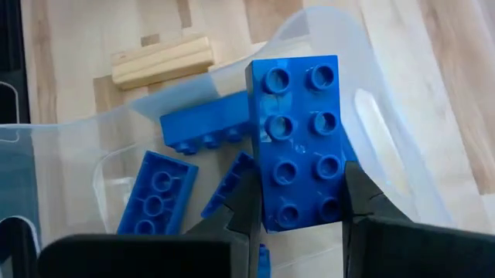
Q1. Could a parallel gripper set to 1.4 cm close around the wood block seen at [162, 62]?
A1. no

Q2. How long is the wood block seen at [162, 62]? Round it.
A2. about 8 cm

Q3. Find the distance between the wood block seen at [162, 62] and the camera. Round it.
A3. about 19 cm

